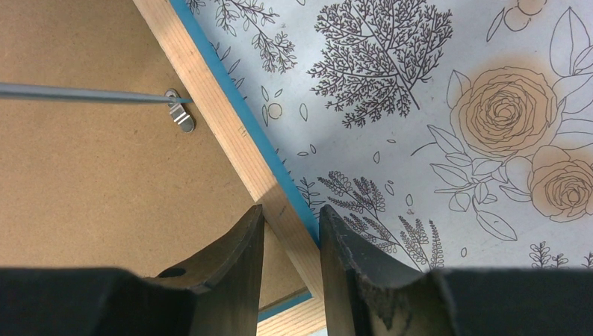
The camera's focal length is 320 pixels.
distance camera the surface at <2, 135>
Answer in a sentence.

Measured from the camera, the surface at <2, 135> is 6.9 inches away.

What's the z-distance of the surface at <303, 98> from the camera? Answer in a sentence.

The camera sees the surface at <303, 98> at a depth of 6.0 inches.

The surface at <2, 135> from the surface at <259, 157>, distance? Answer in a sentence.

The segment joining the surface at <2, 135> and the surface at <259, 157> has a length of 5.9 inches.

